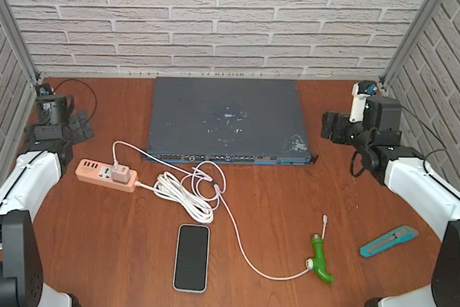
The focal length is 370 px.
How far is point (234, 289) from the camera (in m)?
0.825
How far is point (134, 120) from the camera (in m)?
1.123
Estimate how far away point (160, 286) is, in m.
0.829
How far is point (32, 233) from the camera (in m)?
0.471
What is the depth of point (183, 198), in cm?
92.3
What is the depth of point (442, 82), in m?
1.005
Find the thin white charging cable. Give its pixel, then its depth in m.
(218, 197), 0.951 m
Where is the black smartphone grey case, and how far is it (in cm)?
(191, 272), 83.6 cm
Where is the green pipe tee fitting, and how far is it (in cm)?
(319, 260), 84.7 cm
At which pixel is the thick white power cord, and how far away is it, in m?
(167, 185), 0.933 m
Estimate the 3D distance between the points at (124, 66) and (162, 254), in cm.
62.7
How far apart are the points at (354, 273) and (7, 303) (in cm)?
72.9
